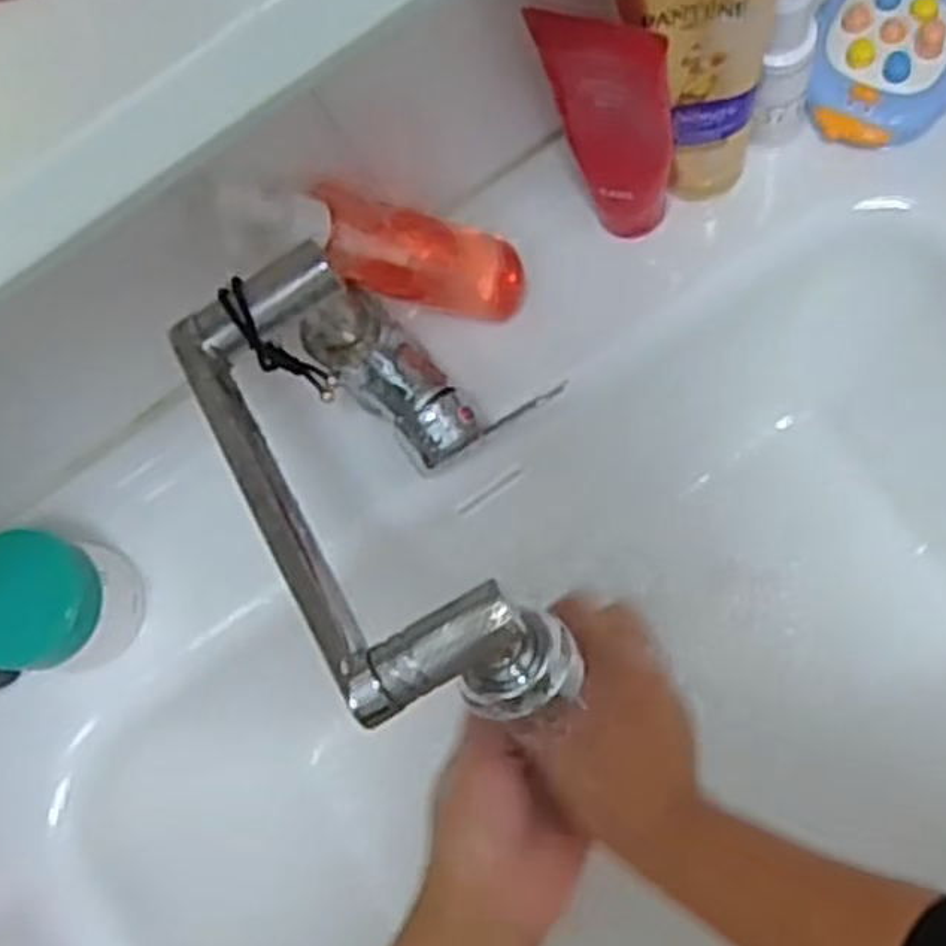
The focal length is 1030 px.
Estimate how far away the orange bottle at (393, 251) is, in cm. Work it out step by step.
Endpoints: (226, 193), (524, 297)
Actual span ≈ 15.5 cm
Span in the image = sqrt((524 - 226)^2 + (297 - 193)^2) = 316 px
Distance from the camera = focal length * actual span / span in the image = 1030 * 15.5 / 316 = 50.5 cm
